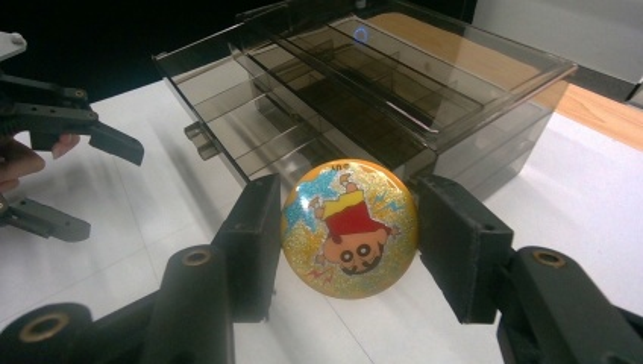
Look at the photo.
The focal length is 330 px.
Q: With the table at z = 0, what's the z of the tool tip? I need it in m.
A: 0.127 meters
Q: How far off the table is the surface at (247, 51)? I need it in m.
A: 0.073 meters
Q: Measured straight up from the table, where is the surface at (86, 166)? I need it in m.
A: 0.000 meters
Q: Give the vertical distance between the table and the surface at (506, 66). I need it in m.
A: 0.087 meters
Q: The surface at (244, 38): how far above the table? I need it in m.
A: 0.083 meters
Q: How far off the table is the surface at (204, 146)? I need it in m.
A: 0.082 meters
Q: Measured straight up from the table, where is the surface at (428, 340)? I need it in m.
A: 0.000 meters
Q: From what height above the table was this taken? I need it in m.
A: 0.216 meters
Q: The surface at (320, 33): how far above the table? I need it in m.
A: 0.066 meters
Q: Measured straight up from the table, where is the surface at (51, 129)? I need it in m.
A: 0.073 meters
